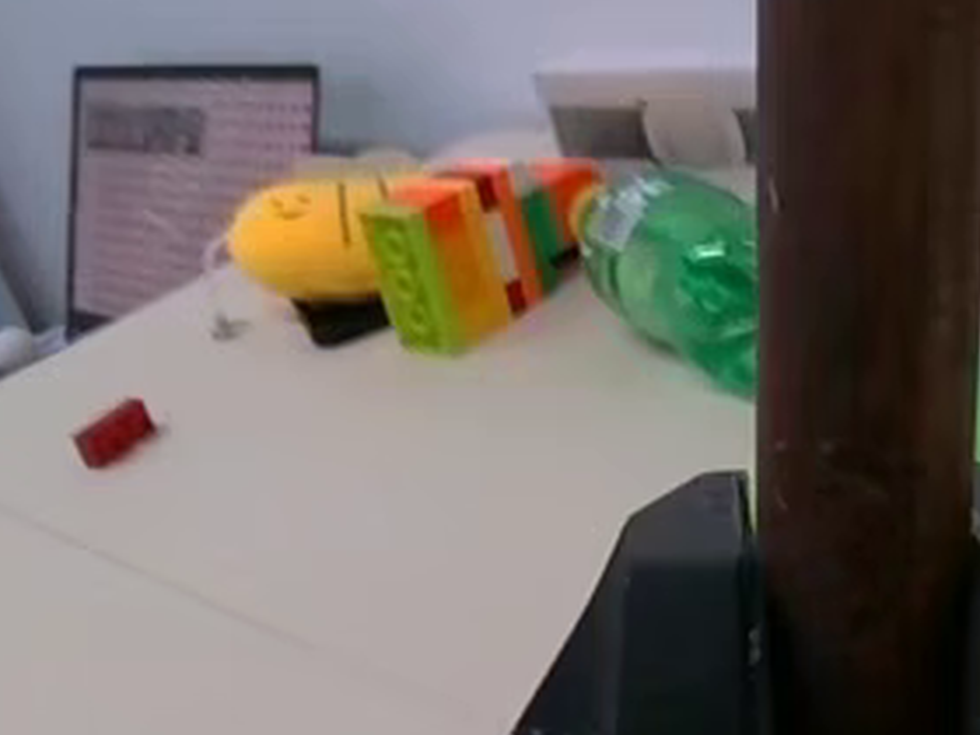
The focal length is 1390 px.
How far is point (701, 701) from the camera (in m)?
0.068
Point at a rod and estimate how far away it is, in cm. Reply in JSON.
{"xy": [887, 71], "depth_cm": 7.0}
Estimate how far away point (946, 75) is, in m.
0.071
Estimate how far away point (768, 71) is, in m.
0.074
